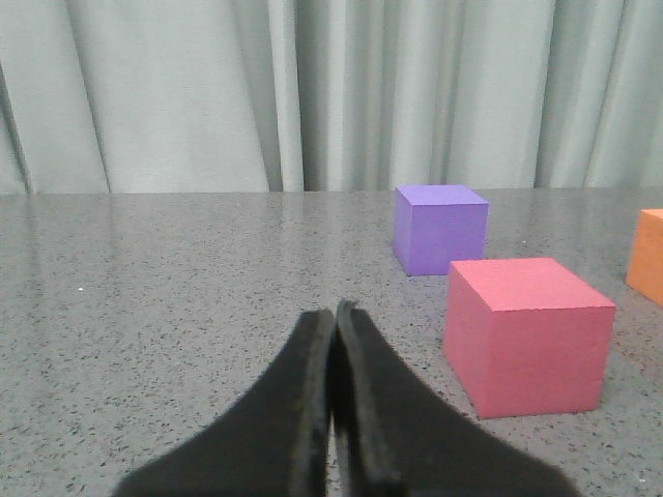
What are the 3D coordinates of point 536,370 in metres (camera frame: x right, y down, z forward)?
(0.096, 0.068, 0.242)

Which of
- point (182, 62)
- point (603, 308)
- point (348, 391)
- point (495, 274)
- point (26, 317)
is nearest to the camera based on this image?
point (348, 391)

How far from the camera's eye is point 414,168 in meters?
0.66

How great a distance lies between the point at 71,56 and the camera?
1.914ft

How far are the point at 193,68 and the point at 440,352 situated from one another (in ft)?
1.50

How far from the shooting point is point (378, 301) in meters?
0.36

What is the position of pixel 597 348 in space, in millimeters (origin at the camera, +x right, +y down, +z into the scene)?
(125, 58, 241)

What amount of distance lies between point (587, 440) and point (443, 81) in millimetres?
503

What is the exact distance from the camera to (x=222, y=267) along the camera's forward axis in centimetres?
42.1

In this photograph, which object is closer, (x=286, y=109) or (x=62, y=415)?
(x=62, y=415)

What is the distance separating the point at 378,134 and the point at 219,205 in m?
0.23

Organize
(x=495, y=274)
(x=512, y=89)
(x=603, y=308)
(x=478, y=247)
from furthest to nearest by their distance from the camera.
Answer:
(x=512, y=89) > (x=478, y=247) > (x=495, y=274) > (x=603, y=308)

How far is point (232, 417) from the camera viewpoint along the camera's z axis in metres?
0.07

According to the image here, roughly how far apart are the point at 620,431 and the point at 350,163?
18.66 inches

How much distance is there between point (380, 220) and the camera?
0.54 meters

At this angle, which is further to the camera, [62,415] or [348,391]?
[62,415]

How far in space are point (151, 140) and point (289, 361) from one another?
594 mm

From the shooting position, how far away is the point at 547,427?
0.24 m

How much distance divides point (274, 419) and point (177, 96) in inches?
23.58

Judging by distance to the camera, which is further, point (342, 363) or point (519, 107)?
point (519, 107)

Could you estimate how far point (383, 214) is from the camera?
1.834 ft

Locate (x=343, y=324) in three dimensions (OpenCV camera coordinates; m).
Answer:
(0.002, 0.022, 0.110)

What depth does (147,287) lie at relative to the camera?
1.263 ft
